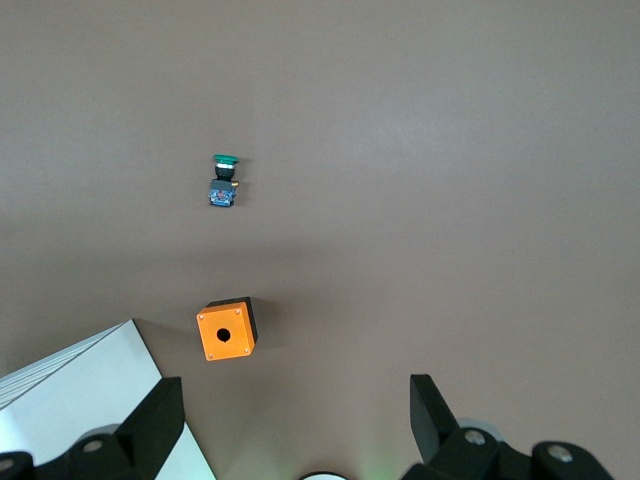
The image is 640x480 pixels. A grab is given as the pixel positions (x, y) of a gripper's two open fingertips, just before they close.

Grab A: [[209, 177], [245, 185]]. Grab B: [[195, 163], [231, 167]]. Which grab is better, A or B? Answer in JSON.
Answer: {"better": "A", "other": "finger_hits_object"}

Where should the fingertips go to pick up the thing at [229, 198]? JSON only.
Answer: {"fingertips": [[210, 177], [244, 184]]}

